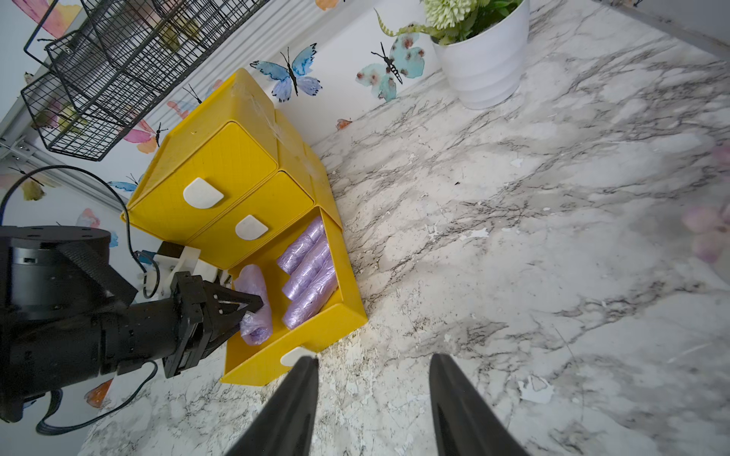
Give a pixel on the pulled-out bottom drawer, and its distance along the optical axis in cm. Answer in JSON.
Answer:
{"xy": [327, 328], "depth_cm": 30.4}

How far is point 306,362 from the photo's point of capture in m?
0.09

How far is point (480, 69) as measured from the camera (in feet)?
1.17

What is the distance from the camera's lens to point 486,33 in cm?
31.8

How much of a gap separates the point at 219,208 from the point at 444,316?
1.005ft

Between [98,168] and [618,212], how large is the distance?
3.465ft

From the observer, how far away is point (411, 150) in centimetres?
45.6

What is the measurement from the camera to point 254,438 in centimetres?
6.2

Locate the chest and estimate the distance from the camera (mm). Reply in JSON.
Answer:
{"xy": [221, 157], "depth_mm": 297}

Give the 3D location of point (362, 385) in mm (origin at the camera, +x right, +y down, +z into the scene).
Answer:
(-4, 168, 290)

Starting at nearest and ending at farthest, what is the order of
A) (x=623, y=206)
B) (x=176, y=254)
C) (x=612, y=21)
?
1. (x=623, y=206)
2. (x=176, y=254)
3. (x=612, y=21)

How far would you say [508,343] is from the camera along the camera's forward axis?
0.795 feet

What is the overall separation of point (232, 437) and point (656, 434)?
0.43 m

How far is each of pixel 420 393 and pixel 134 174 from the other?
33.97 inches

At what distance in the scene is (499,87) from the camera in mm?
381

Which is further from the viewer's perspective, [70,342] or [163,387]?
[163,387]

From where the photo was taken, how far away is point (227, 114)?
29.1cm

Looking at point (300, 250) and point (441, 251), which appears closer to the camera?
point (441, 251)

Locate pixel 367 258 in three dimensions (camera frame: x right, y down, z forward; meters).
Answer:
(0.001, 0.045, 0.381)
